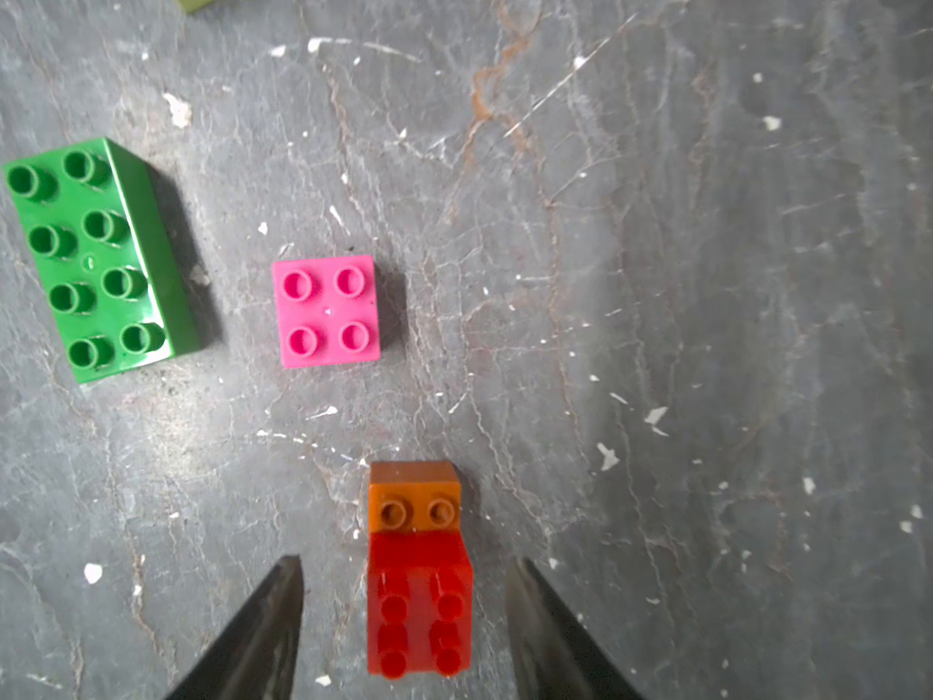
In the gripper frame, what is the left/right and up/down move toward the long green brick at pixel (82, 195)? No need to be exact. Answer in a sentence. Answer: The move is 99 millimetres to the left and 74 millimetres up.
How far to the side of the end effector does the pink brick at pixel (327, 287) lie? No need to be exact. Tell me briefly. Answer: Close to 27 millimetres to the left.
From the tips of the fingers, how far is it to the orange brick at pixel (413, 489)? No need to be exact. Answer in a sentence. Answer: The gap is 38 millimetres.
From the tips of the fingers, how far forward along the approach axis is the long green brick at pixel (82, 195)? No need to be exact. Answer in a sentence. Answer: It's 61 millimetres.
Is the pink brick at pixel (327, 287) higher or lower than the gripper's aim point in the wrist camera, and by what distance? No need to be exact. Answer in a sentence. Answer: The pink brick at pixel (327, 287) is 49 millimetres up.
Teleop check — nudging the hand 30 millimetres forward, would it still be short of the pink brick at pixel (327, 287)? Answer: yep
